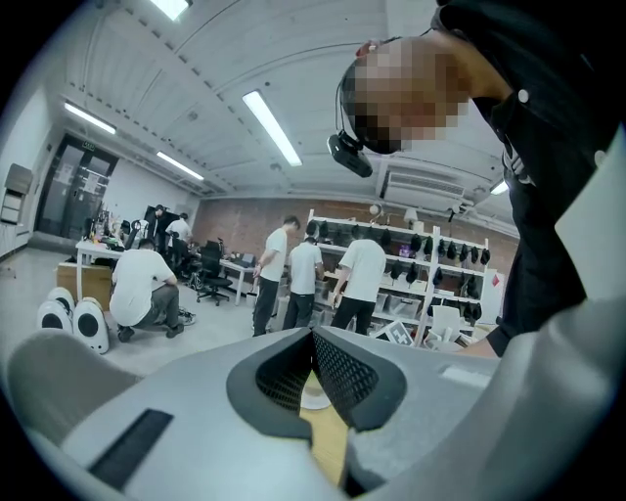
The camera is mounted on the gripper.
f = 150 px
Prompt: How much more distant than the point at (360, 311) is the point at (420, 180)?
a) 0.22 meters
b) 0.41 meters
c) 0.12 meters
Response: b

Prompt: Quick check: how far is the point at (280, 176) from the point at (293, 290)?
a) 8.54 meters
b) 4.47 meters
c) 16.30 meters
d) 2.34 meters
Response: d

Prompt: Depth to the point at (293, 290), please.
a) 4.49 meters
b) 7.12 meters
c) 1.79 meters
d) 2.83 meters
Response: c

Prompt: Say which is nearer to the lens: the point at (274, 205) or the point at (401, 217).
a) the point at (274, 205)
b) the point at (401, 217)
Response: b

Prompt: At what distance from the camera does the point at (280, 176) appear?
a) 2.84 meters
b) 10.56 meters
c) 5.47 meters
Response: a

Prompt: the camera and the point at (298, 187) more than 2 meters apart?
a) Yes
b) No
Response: a

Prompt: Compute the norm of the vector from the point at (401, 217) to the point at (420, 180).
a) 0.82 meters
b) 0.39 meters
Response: a

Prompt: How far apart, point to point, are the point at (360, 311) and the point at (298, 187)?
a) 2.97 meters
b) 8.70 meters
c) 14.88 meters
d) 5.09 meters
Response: a

